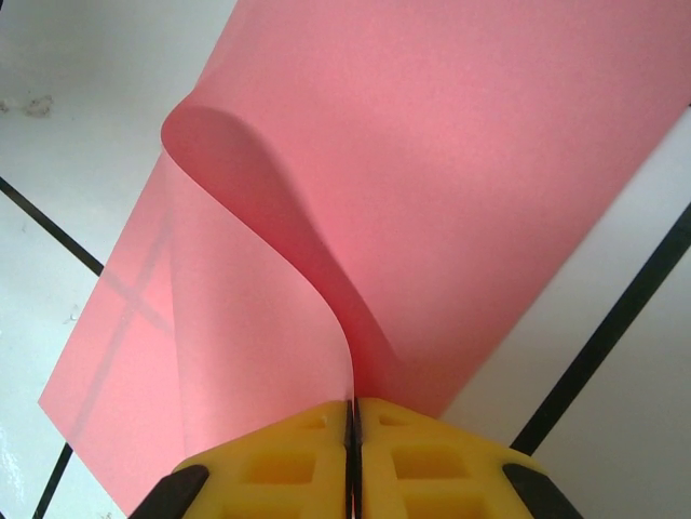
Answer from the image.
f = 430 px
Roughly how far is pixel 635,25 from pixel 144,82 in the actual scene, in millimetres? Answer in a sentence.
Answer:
I get 114 mm.
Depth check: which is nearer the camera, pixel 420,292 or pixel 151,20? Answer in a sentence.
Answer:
Pixel 420,292 is closer.
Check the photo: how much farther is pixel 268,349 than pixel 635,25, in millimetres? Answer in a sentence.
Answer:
The gap is 29 mm.
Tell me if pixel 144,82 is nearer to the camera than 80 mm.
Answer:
No
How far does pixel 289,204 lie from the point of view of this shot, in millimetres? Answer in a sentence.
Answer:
That's 99 mm.
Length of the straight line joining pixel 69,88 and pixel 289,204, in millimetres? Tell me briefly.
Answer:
~86 mm
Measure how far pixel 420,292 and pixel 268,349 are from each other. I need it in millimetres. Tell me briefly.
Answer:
Around 39 mm.
